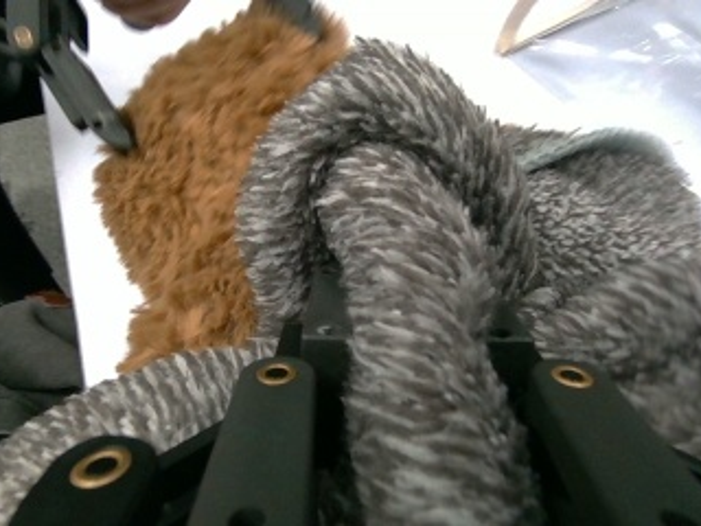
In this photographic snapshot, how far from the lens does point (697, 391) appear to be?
0.280ft

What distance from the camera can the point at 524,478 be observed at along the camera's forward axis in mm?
66

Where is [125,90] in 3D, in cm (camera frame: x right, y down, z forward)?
(-16.9, -13.0, 35.6)

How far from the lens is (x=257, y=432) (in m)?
0.059

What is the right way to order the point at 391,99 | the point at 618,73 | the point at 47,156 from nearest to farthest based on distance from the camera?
the point at 391,99 < the point at 618,73 < the point at 47,156

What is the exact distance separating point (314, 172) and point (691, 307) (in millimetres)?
75

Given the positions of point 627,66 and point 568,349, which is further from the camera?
point 627,66

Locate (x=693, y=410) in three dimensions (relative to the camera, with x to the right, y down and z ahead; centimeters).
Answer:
(6.1, 2.6, 8.4)

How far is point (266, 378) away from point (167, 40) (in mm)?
394

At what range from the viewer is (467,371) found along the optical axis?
70 mm

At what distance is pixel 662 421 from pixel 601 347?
16 millimetres

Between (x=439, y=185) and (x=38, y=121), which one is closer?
(x=439, y=185)

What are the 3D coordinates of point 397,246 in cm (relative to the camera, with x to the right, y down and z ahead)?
(0.8, -0.3, 7.9)

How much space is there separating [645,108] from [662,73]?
0.116ft

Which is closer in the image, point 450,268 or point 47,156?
point 450,268

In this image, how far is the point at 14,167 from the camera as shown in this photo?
1.382m

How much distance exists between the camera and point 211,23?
389 mm

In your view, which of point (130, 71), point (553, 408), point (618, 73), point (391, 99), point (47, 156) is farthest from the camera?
point (47, 156)

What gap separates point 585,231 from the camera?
4.40 inches

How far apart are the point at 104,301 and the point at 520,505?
248mm

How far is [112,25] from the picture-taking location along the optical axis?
16.09 inches

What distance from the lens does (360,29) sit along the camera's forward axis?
0.361 m

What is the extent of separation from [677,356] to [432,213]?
0.175 ft
